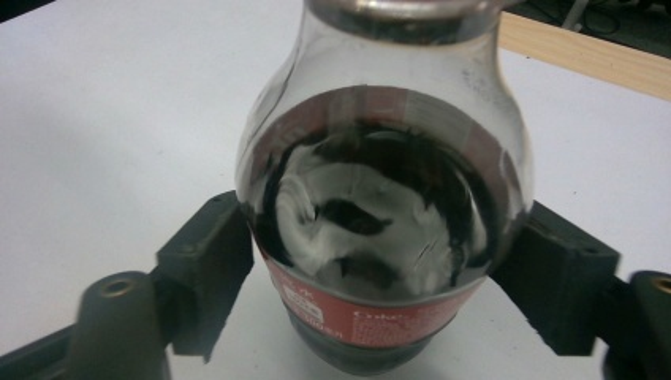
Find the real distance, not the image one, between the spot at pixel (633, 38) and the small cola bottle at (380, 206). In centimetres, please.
~191.2 centimetres
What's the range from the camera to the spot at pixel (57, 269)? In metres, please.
~0.167 metres
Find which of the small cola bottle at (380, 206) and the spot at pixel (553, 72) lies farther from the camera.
the spot at pixel (553, 72)
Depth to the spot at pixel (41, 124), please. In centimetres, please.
~23.2 centimetres
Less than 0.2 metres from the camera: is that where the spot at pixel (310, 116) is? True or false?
true
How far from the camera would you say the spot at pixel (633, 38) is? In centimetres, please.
~140.2 centimetres
